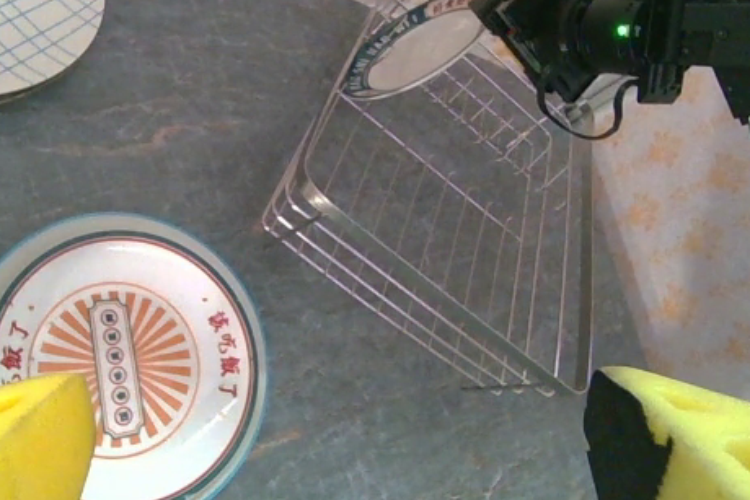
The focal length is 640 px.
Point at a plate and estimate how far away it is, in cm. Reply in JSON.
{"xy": [114, 298], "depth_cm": 43.4}
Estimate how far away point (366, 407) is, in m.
0.528
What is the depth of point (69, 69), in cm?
51.3
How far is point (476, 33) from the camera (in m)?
0.586
